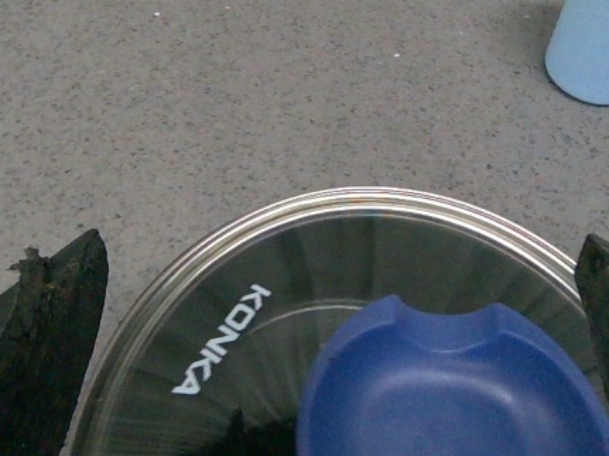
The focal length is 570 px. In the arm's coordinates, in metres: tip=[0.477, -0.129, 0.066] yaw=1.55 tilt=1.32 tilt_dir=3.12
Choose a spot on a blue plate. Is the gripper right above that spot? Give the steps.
Blue plate: at (414, 394)
Where the gripper would land: (332, 319)
Offset right in the image ~ 0.016 m
Offset up in the image ~ -0.014 m
Image right, in the arm's axes = (cos(yaw), sin(yaw)) = (cos(1.55), sin(1.55)) = (0.021, 1.000)
Image up, in the arm's axes = (-sin(yaw), cos(yaw)) = (-1.000, 0.021)
Move = offset right * image right + offset up * image up = 0.016 * (0.021, 1.000) + (-0.014) * (-1.000, 0.021) = (0.014, 0.016) m
New position = tip + move = (0.477, -0.129) + (0.014, 0.016) = (0.491, -0.113) m
Length of the move = sqrt(0.014**2 + 0.016**2) = 0.021 m
Lined up (within 0.02 m)? 0.021 >= 0.02, so no
